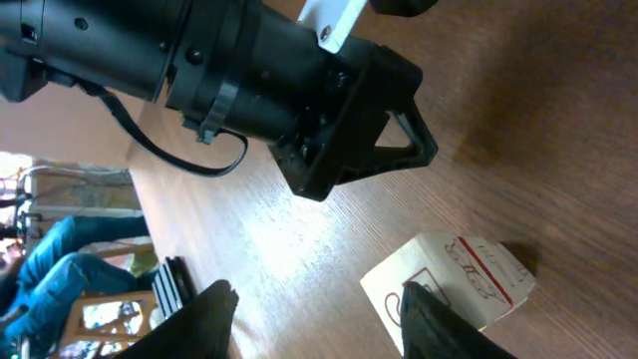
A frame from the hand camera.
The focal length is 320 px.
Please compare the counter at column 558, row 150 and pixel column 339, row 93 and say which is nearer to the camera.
pixel column 339, row 93
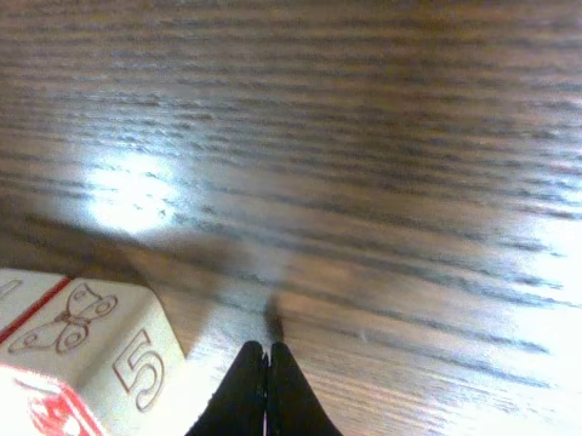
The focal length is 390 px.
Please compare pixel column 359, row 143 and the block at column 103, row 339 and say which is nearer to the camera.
pixel column 359, row 143
